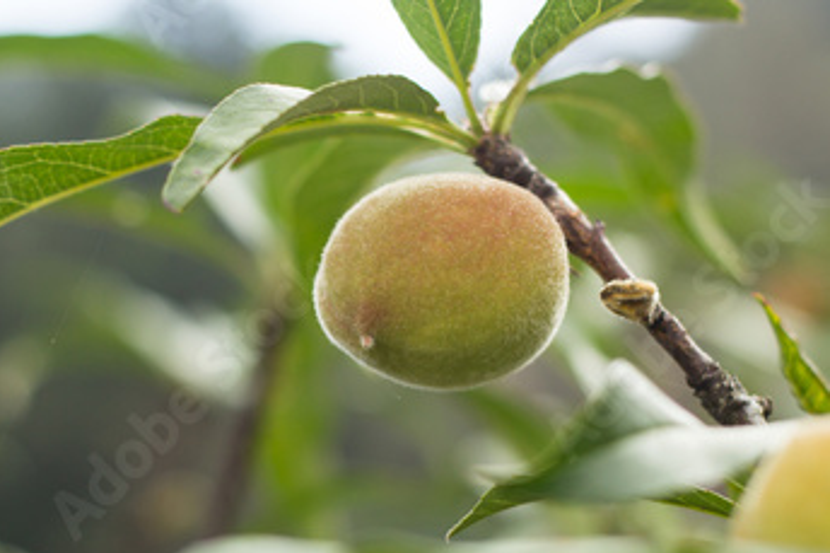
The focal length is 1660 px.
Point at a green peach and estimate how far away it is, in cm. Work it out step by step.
Pixel: (445, 281)
Edges: (314, 295), (568, 266)
Apparent size = sqrt((568 - 314)^2 + (295 - 266)^2) = 256 px
Actual size: about 4.2 cm
Depth = focal length * actual size / apparent size = 1660 * 4.2 / 256 = 27.2 cm
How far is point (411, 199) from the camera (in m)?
0.277
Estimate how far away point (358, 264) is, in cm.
27.7
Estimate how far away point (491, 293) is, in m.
0.272
